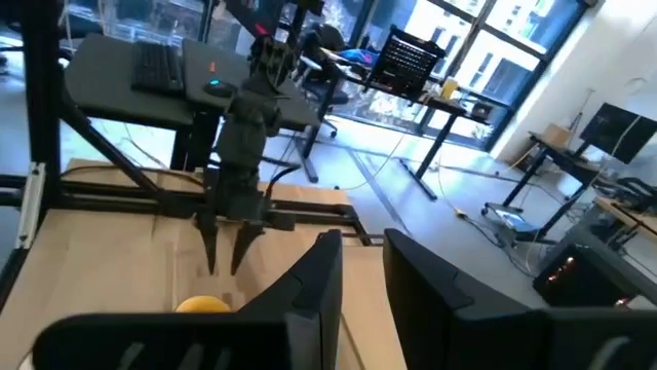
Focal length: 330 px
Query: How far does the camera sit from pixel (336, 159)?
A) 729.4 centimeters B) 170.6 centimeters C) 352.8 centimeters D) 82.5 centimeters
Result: C
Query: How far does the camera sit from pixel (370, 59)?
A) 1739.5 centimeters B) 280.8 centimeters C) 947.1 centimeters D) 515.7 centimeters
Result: B
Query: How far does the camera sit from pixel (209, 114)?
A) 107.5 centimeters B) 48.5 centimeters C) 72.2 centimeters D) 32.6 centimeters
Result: A
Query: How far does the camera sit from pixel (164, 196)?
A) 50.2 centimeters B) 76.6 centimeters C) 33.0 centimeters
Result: B
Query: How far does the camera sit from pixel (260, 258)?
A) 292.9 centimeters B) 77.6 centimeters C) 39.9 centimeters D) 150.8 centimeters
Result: B
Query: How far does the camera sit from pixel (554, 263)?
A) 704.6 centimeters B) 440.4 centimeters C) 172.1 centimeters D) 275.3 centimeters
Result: D
